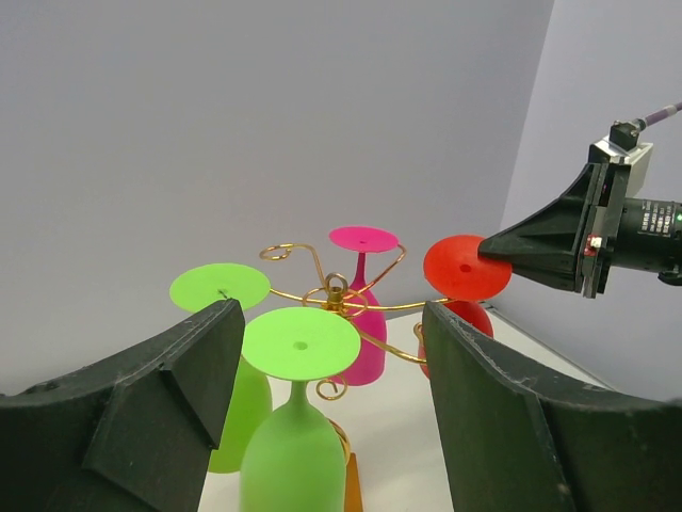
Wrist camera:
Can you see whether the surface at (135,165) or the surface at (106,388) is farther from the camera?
the surface at (135,165)

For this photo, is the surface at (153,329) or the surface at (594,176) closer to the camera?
the surface at (594,176)

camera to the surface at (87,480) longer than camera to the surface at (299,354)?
nope

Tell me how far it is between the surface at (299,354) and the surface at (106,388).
18.4 cm

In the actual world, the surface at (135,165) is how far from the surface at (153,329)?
29.1 cm

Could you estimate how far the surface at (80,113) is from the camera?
55.1 cm

